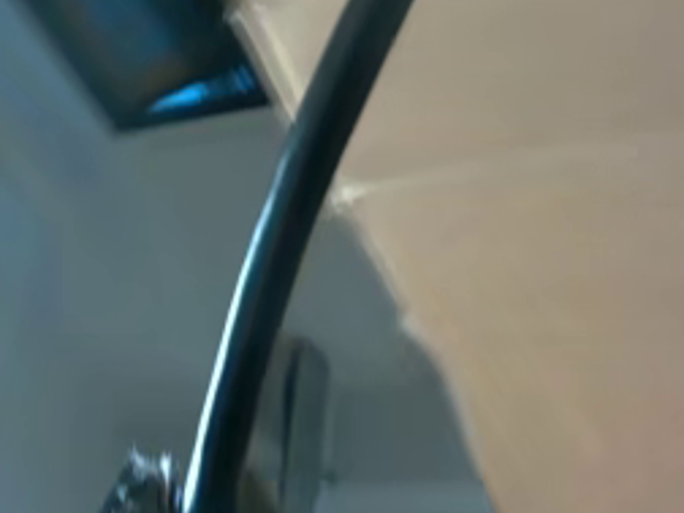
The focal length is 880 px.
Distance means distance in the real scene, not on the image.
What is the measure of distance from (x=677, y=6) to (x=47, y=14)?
2870mm

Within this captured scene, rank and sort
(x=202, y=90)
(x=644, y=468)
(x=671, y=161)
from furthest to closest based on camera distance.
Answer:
(x=202, y=90) → (x=644, y=468) → (x=671, y=161)

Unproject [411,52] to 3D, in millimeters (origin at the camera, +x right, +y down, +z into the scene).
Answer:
(35, -106, 459)

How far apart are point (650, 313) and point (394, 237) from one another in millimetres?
169

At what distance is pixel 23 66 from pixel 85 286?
2.873 ft

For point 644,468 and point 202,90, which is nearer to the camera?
point 644,468

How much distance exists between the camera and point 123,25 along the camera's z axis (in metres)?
2.932

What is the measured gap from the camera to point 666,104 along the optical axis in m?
0.451

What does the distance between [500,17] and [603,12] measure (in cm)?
4.6

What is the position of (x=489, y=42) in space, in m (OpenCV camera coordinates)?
(0.072, -0.106, 0.441)

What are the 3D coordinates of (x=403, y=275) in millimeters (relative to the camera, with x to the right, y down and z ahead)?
(40, 12, 622)

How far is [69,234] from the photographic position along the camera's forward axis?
3.199 metres

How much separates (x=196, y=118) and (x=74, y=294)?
2.666 feet

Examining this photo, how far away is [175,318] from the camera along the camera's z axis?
379.9cm

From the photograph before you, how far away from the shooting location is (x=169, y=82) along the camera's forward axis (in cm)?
312.5

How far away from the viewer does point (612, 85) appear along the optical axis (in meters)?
0.447

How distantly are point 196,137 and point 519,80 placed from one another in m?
3.278

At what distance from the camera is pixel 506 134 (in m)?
0.492

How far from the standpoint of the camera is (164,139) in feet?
11.581

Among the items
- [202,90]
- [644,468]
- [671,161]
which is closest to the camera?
[671,161]

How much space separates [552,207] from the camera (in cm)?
53.3

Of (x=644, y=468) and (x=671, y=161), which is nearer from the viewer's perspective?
(x=671, y=161)
